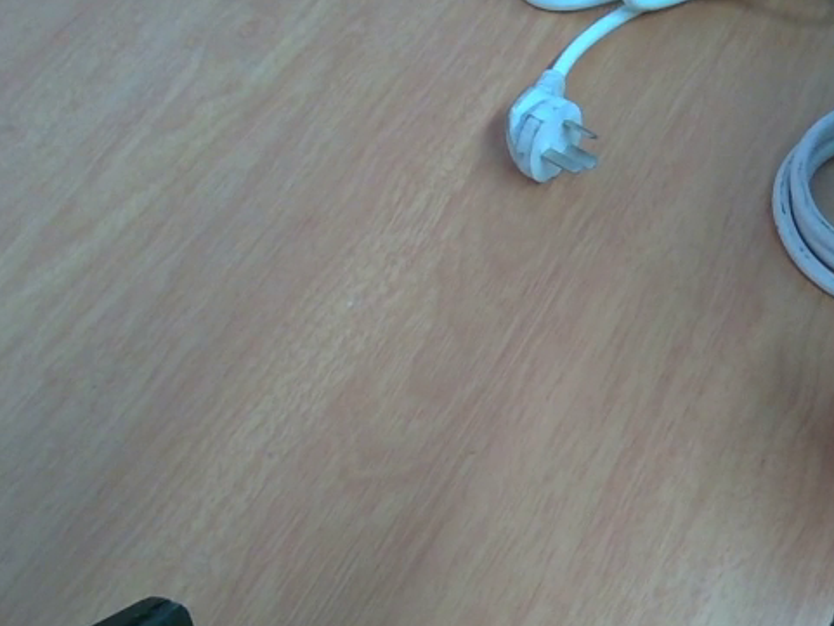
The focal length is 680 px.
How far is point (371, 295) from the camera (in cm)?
28.6
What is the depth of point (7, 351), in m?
0.282
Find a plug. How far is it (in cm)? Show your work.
Location: (545, 132)
Opposite edges: (510, 150), (579, 114)
Span in pixels = √((579 − 510)² + (150 − 114)²) = 78 px
Physical span ≈ 3.4 cm
Depth = focal length × physical span ÷ span in pixels = 680 × 3.4 ÷ 78 = 29.6 cm
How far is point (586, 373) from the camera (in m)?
0.271
